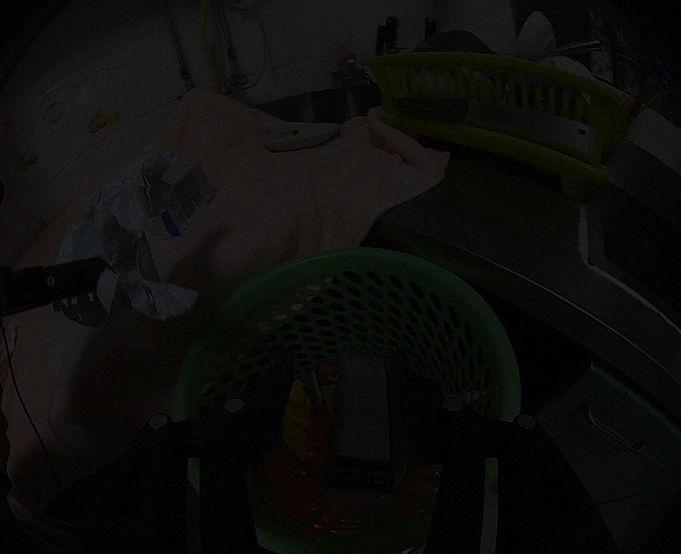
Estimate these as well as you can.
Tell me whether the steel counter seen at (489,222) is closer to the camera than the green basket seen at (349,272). Yes.
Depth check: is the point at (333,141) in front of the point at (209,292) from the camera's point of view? No.
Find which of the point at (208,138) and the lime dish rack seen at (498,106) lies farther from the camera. The farther one is the point at (208,138).
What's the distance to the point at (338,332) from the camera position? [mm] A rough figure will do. About 330 mm from the camera.
